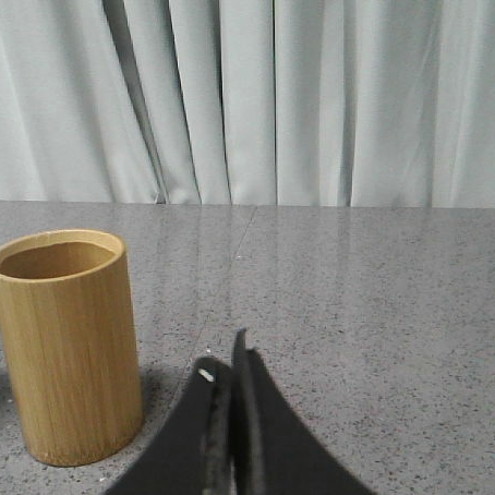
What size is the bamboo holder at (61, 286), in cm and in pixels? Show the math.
Real size ≈ 15.0 cm
Edges: (50, 232), (99, 459)
Size in pixels = sqrt((99 - 50)^2 + (459 - 232)^2) = 232 px
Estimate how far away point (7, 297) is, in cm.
30.0
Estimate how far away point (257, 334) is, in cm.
47.5
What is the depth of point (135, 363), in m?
0.355
